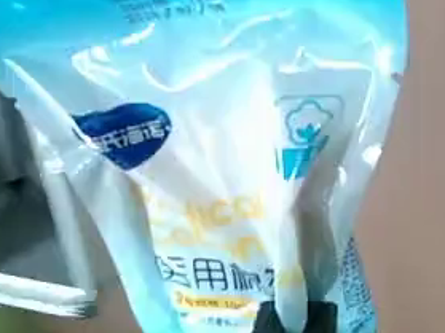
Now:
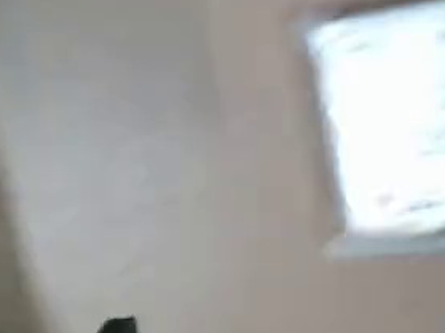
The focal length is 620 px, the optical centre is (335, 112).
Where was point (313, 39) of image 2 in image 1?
out of view
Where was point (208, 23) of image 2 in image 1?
out of view
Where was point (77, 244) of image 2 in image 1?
out of view
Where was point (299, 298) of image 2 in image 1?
out of view
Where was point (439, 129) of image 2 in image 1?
out of view
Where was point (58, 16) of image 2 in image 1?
out of view
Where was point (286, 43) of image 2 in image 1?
out of view
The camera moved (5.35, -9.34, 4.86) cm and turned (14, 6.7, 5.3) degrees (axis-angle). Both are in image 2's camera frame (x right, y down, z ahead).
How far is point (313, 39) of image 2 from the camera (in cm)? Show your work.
Same point in image 1: out of view, so can't triangulate
Depth by eye ≈ 27.5 cm
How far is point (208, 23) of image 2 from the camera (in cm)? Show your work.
Same point in image 1: out of view, so can't triangulate
Depth by eye ≈ 28.0 cm
